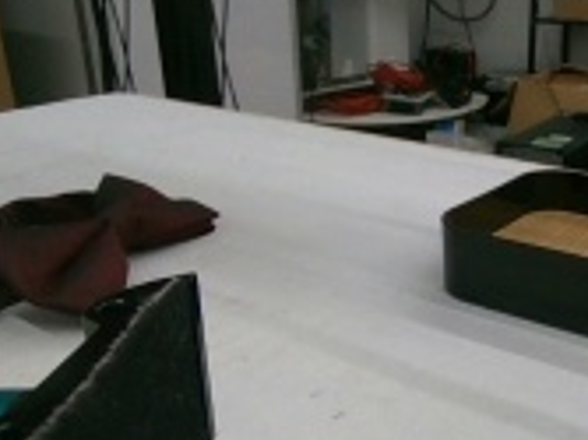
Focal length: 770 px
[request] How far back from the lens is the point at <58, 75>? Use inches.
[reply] Roughly 92 in.
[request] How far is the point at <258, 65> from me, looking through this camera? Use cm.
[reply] Roughly 254 cm.
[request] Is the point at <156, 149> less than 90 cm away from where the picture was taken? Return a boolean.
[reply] True
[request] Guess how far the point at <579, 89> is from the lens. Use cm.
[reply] Roughly 244 cm.
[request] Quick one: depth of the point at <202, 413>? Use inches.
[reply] Roughly 4 in.
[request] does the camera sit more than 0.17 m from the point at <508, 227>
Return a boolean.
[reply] True
